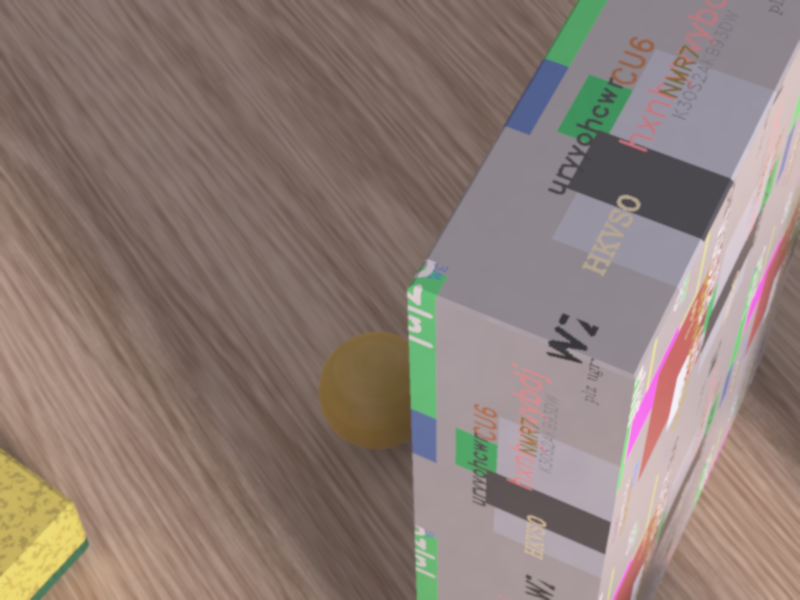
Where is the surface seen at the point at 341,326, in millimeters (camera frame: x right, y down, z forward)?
(-23, 10, 700)

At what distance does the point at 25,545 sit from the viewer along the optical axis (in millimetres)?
616

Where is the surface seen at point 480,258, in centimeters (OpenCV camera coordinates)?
(1.7, -0.9, 38.9)

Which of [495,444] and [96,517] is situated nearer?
[495,444]

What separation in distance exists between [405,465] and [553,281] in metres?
0.29

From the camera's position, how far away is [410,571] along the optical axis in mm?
643

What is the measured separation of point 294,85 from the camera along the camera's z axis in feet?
2.52

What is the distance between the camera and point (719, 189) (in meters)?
0.40

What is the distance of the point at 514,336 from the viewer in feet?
1.25

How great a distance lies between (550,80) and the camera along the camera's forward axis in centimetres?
41.5

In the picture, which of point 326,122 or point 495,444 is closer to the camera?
point 495,444

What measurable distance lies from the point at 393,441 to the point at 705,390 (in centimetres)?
15.7

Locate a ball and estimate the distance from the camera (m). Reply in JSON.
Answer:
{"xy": [368, 390], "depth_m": 0.638}

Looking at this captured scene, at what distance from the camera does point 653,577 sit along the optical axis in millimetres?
603

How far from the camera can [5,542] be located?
617 mm

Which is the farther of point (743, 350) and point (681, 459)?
point (743, 350)

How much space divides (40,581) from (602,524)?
0.886 ft

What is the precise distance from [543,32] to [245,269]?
173mm
